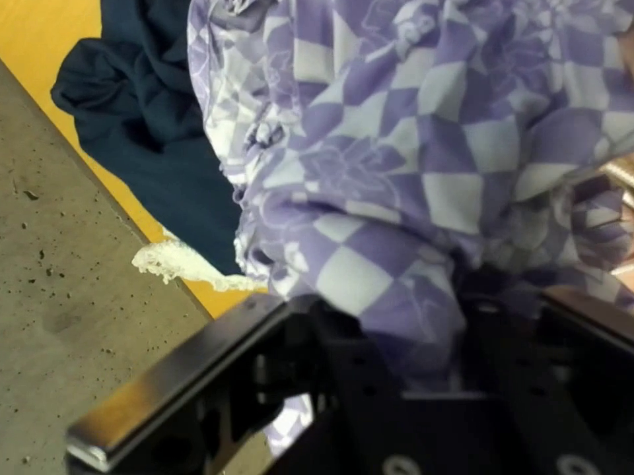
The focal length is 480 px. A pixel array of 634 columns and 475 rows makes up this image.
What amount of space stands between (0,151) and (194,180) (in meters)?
0.260

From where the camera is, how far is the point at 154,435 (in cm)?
8.2

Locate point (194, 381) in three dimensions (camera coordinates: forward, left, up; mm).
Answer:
(94, 24, -28)

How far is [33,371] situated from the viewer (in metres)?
0.343

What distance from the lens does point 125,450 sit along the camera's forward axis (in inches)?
3.01

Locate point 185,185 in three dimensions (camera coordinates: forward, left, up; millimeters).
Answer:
(217, 60, 24)

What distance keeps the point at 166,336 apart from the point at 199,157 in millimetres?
268

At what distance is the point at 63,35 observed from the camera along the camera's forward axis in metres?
0.351

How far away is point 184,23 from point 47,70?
0.229m

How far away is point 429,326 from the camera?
107 millimetres

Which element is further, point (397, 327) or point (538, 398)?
point (397, 327)

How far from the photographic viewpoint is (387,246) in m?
0.115

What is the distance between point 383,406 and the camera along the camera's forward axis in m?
0.083

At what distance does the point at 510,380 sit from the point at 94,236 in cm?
39.6

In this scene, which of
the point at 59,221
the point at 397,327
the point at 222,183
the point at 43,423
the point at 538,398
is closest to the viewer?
the point at 538,398

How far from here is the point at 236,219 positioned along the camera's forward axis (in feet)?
0.735

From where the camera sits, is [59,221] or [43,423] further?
[59,221]

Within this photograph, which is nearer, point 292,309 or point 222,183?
point 292,309

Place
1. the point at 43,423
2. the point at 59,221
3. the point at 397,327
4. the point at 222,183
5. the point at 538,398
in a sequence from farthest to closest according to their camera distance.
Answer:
1. the point at 59,221
2. the point at 43,423
3. the point at 222,183
4. the point at 397,327
5. the point at 538,398

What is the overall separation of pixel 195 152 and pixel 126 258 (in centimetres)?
25.5

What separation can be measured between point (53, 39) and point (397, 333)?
37.3cm

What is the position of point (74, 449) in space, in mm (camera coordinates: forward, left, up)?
(77, 40, -35)

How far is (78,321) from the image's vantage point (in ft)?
1.238
